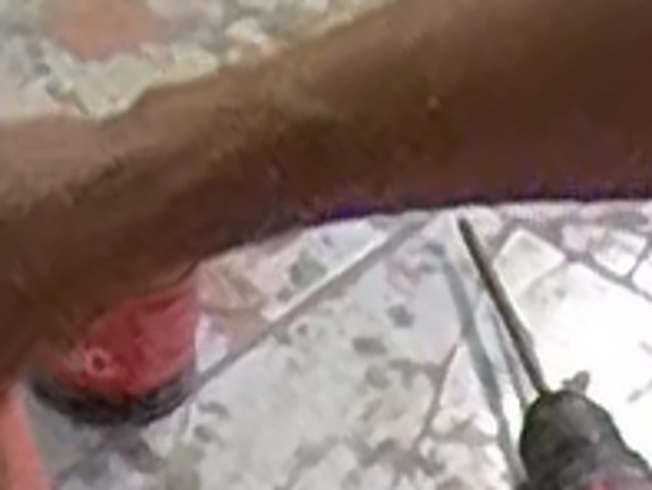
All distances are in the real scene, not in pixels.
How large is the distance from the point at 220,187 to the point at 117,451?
273 millimetres

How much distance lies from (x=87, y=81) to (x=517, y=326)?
0.240 m

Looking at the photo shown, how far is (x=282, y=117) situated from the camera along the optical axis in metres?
0.512

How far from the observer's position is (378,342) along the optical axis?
82.7cm

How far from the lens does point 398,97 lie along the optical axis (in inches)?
20.32

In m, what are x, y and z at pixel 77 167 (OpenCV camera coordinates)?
(-0.062, -0.019, 0.502)

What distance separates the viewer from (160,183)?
0.504m

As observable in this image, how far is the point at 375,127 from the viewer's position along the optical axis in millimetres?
516

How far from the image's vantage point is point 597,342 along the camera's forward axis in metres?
0.838

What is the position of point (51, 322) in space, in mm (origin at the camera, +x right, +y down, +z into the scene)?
(-70, 20, 507)

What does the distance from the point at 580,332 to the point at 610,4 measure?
34.0cm

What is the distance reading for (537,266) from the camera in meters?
0.868

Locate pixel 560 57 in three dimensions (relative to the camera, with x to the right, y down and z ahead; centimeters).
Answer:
(5.9, -4.7, 51.8)

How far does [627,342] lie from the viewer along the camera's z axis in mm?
841

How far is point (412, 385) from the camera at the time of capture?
80.7cm
